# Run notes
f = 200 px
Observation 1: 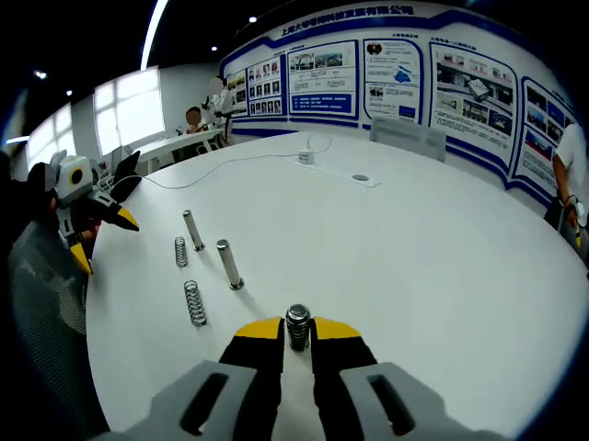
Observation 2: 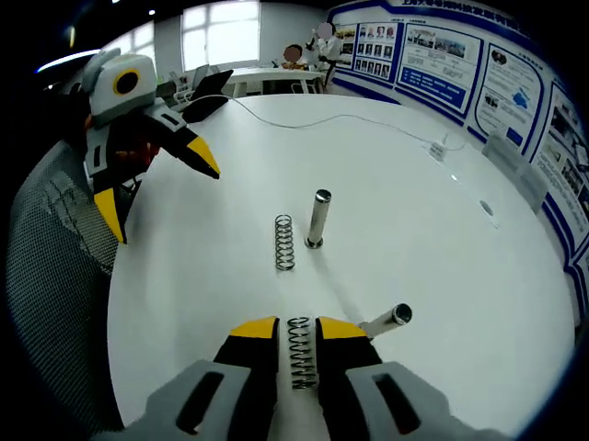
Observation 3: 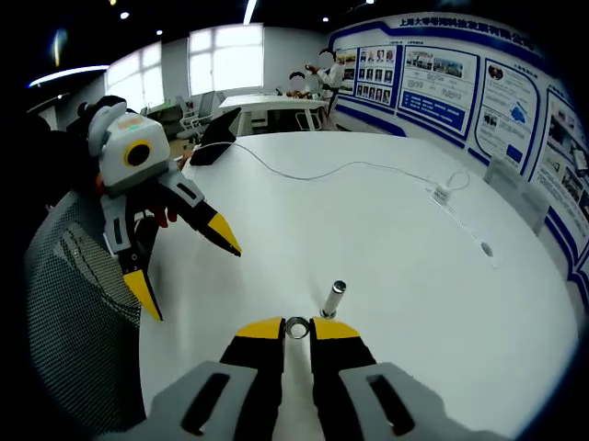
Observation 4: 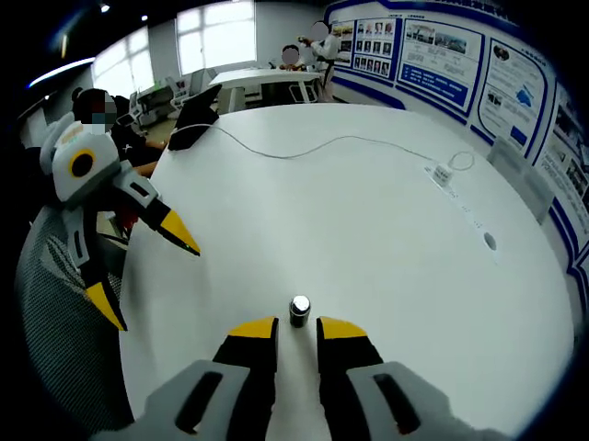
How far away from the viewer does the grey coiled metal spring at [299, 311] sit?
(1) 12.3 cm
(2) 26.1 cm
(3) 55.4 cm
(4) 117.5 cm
(1)
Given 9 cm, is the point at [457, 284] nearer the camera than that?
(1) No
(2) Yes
(1)
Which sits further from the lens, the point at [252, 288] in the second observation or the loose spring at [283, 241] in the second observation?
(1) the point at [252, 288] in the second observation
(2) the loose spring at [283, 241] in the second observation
(2)
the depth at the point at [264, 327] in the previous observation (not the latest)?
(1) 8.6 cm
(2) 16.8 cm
(1)
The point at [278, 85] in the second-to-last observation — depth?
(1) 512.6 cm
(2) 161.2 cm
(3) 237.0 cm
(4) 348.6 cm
(4)
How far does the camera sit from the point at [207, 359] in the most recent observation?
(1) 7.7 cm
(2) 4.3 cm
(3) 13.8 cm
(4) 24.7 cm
(3)
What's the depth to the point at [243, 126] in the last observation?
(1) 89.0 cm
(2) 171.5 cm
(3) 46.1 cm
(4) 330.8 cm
(3)
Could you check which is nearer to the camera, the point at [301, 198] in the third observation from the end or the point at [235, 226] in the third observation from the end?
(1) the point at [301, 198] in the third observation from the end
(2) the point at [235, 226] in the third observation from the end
(2)
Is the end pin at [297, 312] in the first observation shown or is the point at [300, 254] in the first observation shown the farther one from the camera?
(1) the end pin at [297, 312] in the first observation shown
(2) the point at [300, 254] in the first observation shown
(2)
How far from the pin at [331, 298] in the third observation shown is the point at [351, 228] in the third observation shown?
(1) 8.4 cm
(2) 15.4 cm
(2)
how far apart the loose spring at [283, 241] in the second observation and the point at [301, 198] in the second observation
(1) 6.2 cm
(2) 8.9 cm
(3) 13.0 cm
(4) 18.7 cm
(1)
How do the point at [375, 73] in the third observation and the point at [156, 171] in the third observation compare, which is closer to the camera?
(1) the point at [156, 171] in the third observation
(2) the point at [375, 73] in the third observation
(1)
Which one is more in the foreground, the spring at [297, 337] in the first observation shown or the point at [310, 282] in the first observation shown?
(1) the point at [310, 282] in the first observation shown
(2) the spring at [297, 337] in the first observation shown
(2)
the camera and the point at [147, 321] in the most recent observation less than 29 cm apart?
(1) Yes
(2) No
(1)
